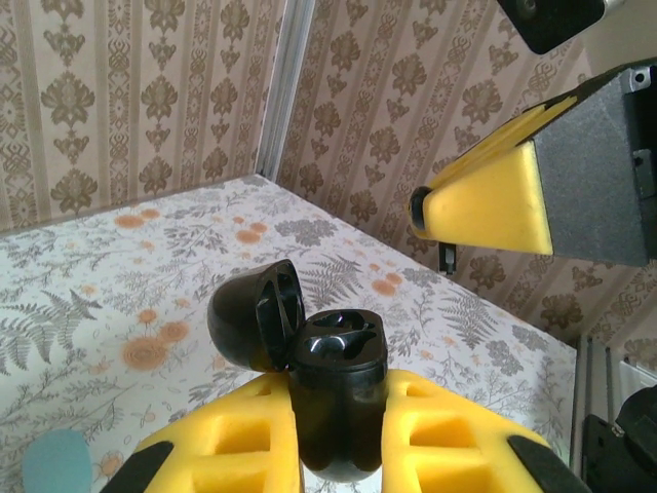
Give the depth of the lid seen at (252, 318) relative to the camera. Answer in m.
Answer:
0.074
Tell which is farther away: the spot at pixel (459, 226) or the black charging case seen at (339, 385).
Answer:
spot at pixel (459, 226)
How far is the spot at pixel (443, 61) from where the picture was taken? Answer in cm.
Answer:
68.0
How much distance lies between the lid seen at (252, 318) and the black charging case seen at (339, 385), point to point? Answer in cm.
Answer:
2.0
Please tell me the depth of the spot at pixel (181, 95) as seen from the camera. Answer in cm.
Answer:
67.6
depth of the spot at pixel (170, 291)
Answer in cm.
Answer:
51.0
